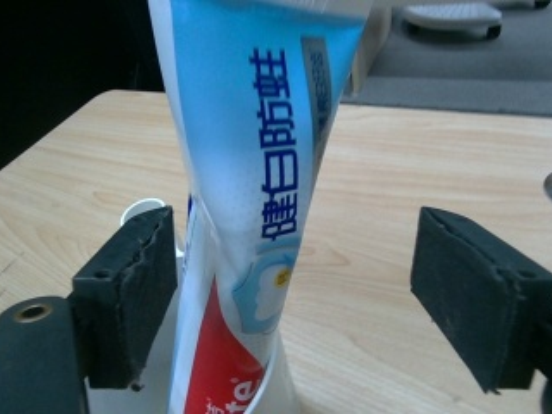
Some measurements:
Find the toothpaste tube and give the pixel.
<261, 199>
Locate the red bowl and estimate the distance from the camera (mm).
The camera can't see the red bowl from here.
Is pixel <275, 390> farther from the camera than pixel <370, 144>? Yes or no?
No
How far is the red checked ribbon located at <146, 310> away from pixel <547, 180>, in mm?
There isn't a red checked ribbon in this view.
